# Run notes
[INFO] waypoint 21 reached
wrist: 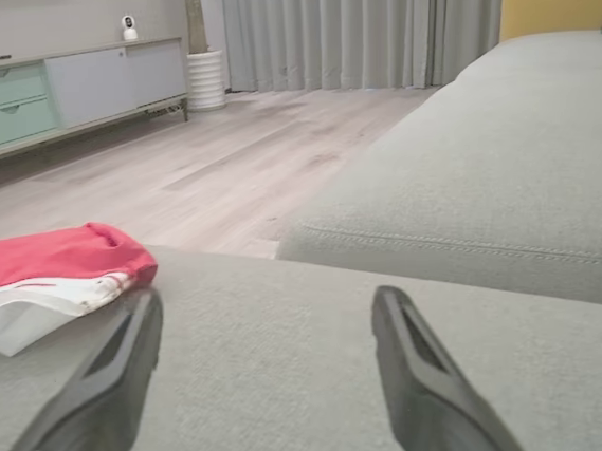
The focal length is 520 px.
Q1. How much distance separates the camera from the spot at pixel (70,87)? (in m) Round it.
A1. 2.4

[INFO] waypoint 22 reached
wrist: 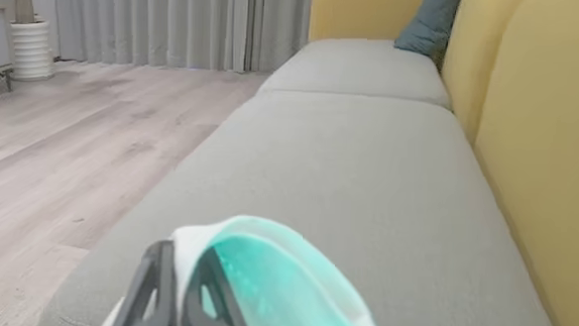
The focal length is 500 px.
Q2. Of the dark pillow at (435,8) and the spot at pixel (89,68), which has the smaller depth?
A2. dark pillow at (435,8)

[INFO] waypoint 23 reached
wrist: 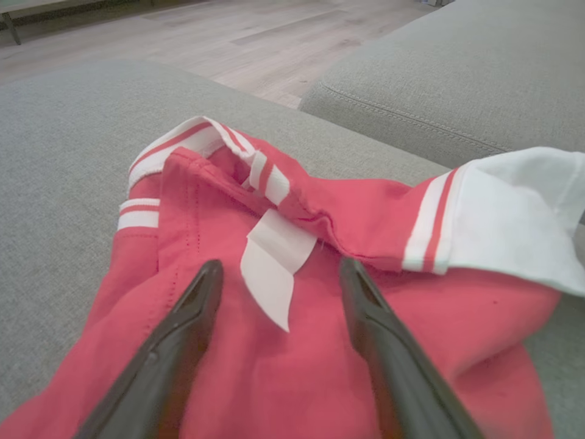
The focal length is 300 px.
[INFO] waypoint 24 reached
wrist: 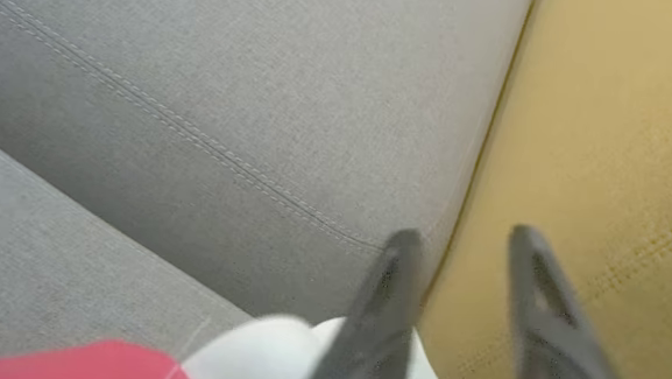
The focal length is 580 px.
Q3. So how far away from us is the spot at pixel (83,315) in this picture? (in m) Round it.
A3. 0.3

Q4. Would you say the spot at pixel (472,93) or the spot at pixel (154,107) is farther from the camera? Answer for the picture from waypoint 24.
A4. spot at pixel (472,93)

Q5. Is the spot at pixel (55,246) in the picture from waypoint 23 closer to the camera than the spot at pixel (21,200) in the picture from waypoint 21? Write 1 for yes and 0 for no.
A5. 1

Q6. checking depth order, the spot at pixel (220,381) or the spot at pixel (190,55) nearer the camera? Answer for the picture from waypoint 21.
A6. spot at pixel (220,381)

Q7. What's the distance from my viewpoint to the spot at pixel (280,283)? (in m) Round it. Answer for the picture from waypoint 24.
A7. 0.4

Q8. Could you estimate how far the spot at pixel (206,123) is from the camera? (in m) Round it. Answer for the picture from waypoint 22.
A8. 2.4

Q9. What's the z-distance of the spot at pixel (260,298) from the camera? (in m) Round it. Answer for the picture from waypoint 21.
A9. 0.4

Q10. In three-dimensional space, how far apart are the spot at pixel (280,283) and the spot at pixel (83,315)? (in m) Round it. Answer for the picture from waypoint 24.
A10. 0.2

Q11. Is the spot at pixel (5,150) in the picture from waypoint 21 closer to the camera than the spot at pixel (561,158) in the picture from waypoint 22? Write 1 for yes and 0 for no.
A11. 0

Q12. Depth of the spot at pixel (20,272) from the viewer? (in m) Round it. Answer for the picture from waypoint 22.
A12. 1.1

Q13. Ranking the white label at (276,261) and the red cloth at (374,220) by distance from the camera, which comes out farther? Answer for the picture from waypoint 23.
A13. red cloth

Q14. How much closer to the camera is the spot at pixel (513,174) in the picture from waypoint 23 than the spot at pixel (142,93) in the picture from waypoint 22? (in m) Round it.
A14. 2.8

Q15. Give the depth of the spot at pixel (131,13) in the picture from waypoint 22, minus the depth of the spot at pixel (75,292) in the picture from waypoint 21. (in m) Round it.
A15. 3.3

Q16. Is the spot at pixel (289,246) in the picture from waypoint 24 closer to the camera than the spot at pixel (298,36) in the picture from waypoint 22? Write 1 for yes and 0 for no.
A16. 1

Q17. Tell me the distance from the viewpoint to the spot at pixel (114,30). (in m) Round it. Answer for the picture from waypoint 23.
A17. 1.7

